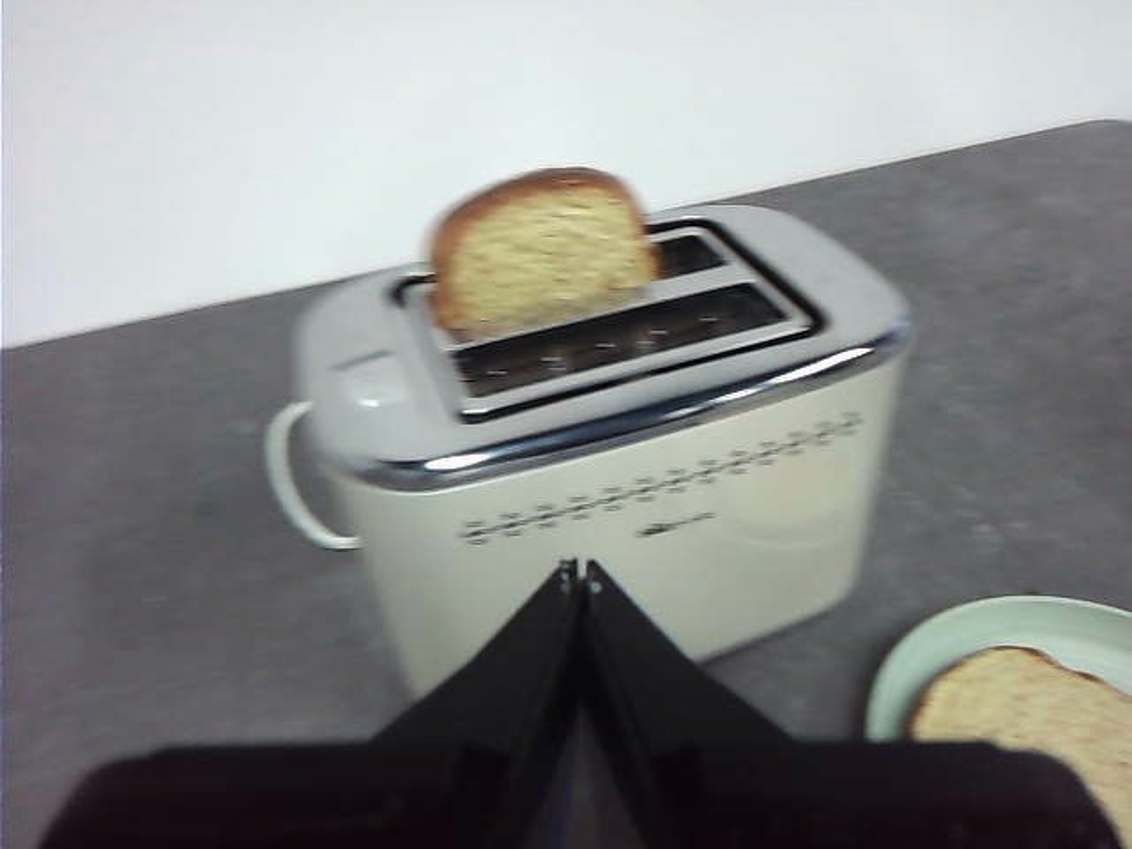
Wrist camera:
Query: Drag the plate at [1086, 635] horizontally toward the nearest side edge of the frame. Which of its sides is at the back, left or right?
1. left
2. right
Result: 1.
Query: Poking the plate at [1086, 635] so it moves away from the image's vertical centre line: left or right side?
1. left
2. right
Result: 1.
